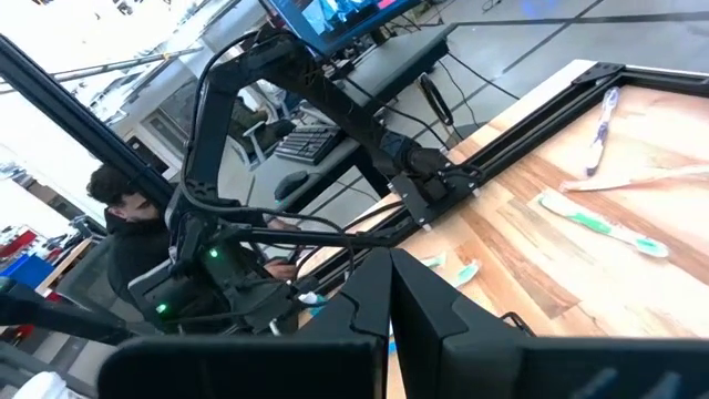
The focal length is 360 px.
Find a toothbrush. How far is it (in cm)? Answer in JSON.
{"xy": [552, 200], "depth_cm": 52.5}
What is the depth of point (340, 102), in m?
0.532
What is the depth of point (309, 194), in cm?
102.3
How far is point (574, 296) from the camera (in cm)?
40.8
